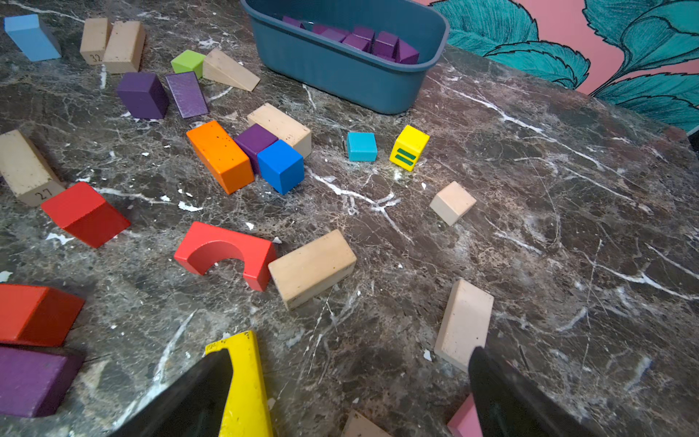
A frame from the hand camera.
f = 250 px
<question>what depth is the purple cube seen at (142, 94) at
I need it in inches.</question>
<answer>About 9.7 inches</answer>
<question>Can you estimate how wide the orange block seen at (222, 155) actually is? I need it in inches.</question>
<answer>About 1.3 inches</answer>
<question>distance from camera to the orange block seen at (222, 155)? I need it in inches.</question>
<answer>About 8.6 inches</answer>
